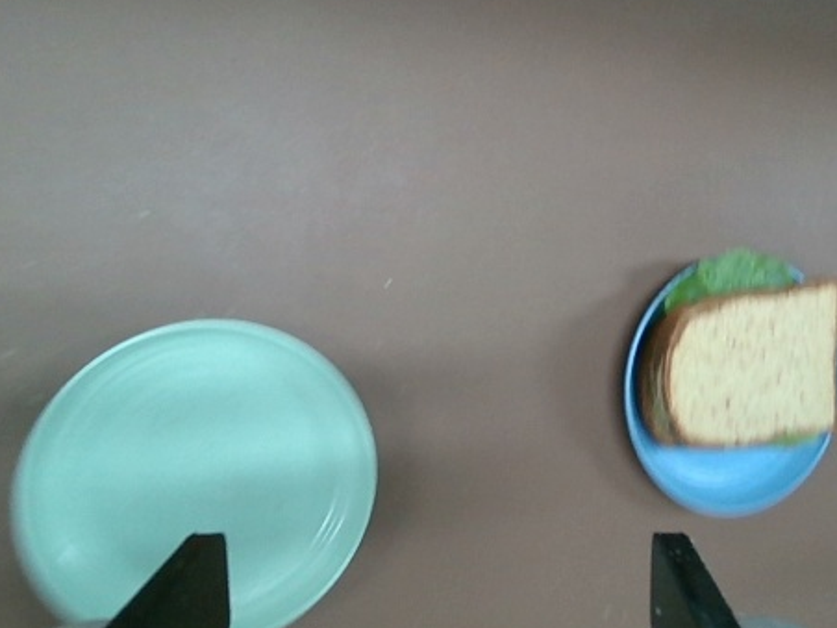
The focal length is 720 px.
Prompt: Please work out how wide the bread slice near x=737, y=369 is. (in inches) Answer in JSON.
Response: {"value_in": 5.6}

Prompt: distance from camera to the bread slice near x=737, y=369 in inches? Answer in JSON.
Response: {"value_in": 19.6}

